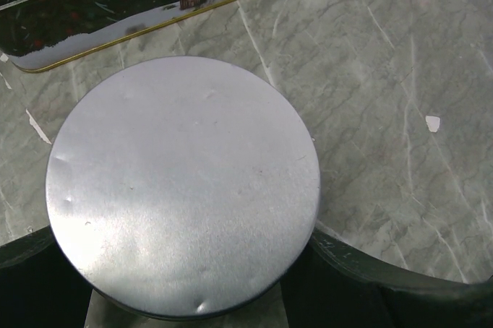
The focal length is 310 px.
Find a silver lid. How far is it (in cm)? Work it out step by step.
Position in the image: (183, 180)
Endpoints: (88, 281), (278, 92)
Size in the image = √((278 - 88)² + (281 - 92)²) = 268 px
Real size ≈ 8.0 cm
Depth = focal length · real size / size in the image = 310 · 8.0 / 268 = 9.3 cm
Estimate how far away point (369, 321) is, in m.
0.063
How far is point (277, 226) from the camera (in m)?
0.088
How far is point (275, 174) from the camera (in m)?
0.093
